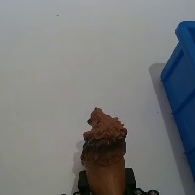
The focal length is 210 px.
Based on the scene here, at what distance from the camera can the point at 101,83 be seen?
0.23 metres

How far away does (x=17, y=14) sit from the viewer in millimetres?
268

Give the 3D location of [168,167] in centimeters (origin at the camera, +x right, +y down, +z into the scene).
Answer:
(6.7, 6.5, 19.7)

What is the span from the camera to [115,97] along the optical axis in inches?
8.99

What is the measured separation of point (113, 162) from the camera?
15.3 cm

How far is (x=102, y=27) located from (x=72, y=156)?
0.18 meters

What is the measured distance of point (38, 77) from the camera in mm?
223

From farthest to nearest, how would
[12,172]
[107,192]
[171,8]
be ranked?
[171,8], [12,172], [107,192]

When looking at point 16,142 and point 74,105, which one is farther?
point 74,105

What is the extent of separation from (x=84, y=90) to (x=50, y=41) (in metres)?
0.08

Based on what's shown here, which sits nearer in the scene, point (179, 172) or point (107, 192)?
point (107, 192)

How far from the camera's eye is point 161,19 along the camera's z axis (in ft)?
1.06

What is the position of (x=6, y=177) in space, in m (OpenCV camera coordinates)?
(-0.072, 0.064, 0.164)

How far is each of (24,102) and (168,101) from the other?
0.503 ft

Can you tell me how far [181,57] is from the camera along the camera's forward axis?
20.8cm

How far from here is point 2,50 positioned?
9.19 inches

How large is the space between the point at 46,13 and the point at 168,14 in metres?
0.19

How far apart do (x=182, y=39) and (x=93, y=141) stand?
12.2cm

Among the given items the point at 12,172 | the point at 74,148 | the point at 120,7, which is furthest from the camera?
the point at 120,7

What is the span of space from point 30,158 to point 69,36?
0.16 meters

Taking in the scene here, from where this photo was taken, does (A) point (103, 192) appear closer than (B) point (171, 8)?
Yes

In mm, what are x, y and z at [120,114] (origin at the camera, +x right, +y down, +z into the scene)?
(24, 18, 218)

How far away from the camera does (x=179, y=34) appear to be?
19.9 cm
